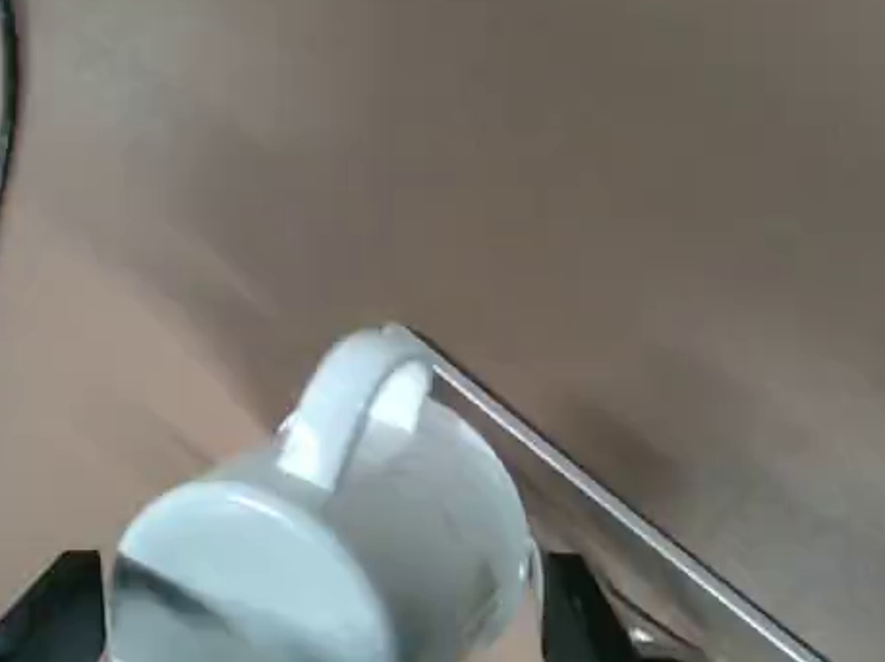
1. How far from the tips of my gripper is the white cup at pixel (325, 574)?
0.7 inches
